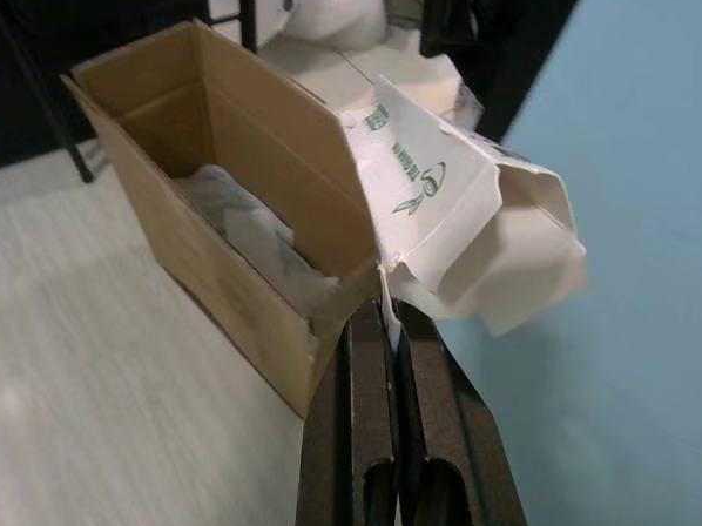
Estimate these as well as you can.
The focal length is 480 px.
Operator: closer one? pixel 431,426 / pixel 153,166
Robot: pixel 431,426
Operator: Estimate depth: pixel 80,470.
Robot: approximately 696 mm
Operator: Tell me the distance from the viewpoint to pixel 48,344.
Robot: approximately 795 mm
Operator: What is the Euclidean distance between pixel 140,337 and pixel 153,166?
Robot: approximately 414 mm
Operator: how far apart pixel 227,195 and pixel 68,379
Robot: approximately 396 mm
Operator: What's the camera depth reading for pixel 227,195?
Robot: approximately 846 mm
